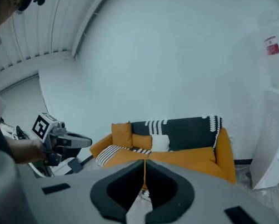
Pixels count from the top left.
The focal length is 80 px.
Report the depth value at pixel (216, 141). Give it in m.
~0.499 m
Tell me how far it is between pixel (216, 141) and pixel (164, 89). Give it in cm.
~66.3 cm
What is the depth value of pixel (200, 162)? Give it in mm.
~332 mm
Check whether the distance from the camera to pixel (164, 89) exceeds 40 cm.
yep
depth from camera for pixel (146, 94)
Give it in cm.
~95.2 cm
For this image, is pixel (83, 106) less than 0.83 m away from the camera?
nope
